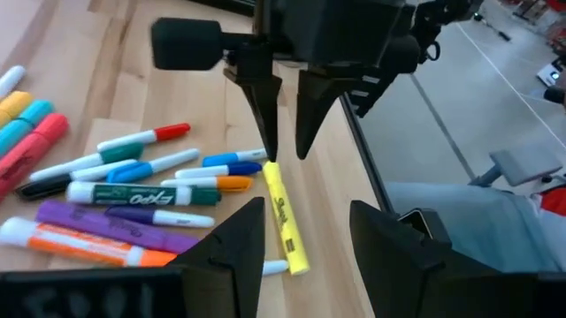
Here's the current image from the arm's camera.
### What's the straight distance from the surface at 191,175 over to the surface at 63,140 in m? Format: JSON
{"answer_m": 0.119}

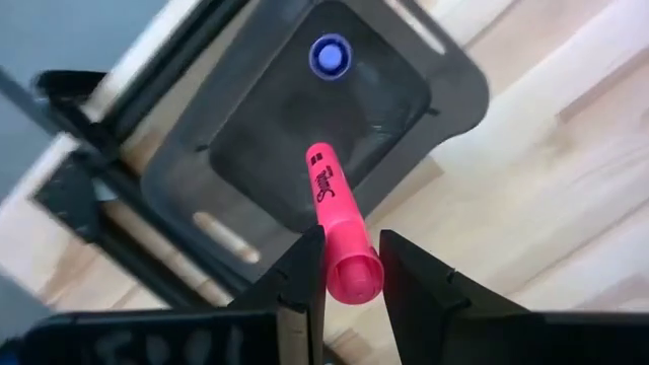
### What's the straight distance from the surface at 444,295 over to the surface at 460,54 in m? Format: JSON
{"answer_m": 0.158}

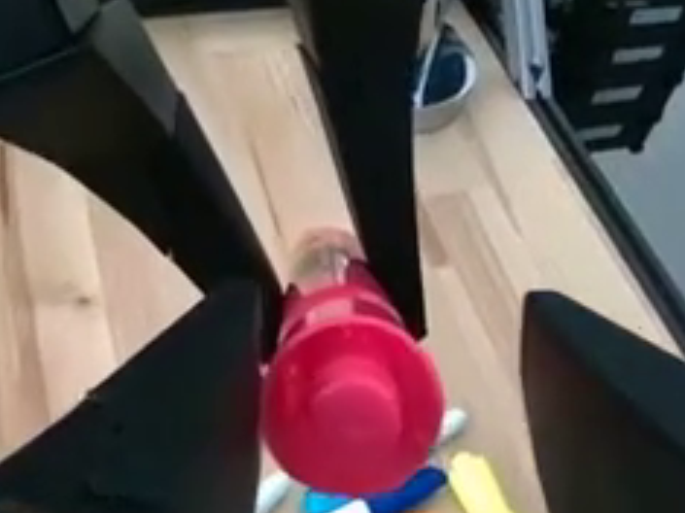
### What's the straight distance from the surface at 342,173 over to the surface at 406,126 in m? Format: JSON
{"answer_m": 0.013}

